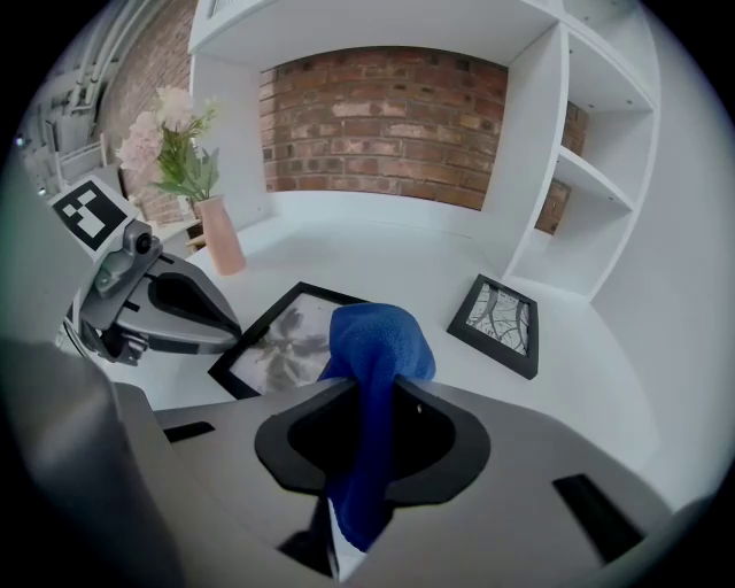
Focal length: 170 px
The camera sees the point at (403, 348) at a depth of 0.106 metres.
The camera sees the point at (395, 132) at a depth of 0.396 metres.
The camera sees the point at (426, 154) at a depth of 0.422 metres.
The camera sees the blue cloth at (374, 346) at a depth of 0.106 metres.
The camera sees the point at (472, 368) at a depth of 0.159 metres.
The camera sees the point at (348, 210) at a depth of 0.499 metres.
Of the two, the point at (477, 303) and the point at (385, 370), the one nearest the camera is the point at (385, 370).
